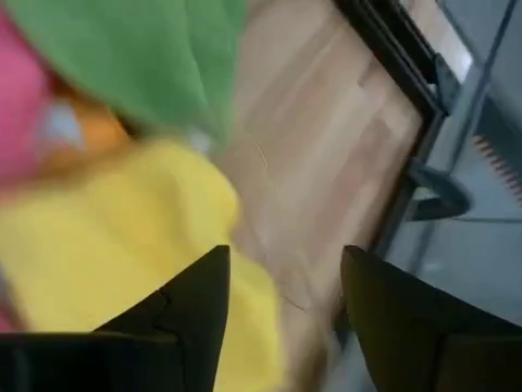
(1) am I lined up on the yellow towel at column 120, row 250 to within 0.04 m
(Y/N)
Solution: N.
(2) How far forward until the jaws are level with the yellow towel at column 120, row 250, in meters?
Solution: 0.064
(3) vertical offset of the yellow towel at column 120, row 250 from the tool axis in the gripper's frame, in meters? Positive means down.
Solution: 0.033
